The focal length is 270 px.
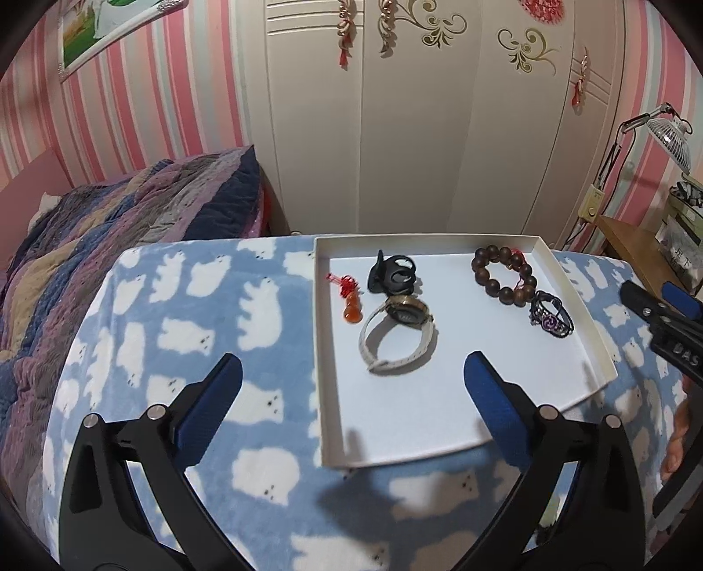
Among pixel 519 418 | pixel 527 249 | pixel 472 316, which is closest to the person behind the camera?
pixel 519 418

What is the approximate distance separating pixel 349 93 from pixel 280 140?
301 millimetres

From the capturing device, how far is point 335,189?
3.370 feet

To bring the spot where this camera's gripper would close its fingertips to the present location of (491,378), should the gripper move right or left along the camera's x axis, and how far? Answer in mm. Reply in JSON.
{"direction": "right", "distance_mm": 52}

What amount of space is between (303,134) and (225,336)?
83.5 cm

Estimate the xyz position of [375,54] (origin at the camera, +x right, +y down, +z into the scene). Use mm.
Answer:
(73, -718, 634)

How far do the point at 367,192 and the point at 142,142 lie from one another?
1.64m

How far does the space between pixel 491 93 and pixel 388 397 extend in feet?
3.33

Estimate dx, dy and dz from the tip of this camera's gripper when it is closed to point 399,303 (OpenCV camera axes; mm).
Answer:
(43, -15, 112)

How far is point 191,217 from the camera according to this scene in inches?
29.06

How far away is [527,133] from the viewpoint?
0.78 metres

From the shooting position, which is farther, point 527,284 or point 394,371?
point 527,284

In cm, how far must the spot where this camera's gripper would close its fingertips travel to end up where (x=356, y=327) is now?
14.0

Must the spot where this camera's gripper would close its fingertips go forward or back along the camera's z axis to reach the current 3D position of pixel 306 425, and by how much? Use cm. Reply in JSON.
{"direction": "forward", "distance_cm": 7.4}

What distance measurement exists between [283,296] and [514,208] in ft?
3.79

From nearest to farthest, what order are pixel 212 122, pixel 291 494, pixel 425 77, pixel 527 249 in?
pixel 291 494 < pixel 527 249 < pixel 425 77 < pixel 212 122

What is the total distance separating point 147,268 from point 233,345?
20.6 cm

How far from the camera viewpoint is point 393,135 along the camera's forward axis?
858 millimetres

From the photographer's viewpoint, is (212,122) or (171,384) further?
(212,122)

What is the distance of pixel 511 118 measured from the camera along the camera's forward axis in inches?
29.61

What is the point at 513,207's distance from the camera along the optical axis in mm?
1036

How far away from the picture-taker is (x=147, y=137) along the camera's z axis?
1.24 metres

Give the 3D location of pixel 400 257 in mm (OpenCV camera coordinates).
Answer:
(53, -26, 290)

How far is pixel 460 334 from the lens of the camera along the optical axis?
266mm

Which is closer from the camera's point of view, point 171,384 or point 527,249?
point 171,384

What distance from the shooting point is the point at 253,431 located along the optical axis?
0.644 feet

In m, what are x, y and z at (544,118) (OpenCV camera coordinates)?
(0.750, -0.638, 0.714)
